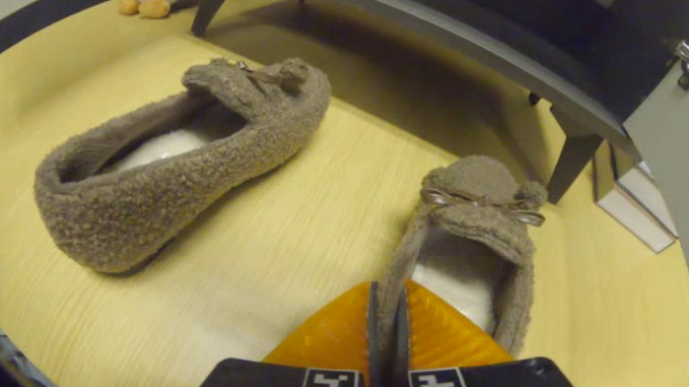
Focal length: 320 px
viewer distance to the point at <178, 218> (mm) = 151
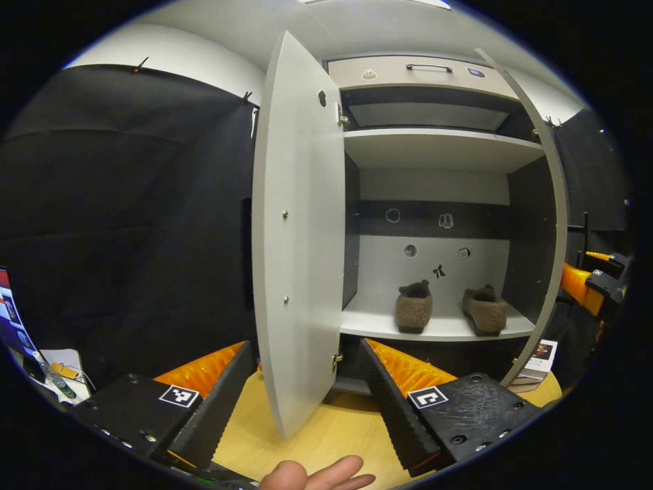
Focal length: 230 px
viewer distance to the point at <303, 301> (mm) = 268
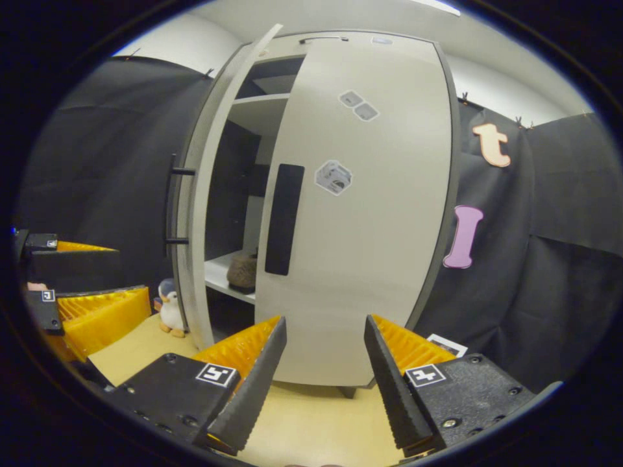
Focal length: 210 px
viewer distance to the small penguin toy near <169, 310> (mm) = 488
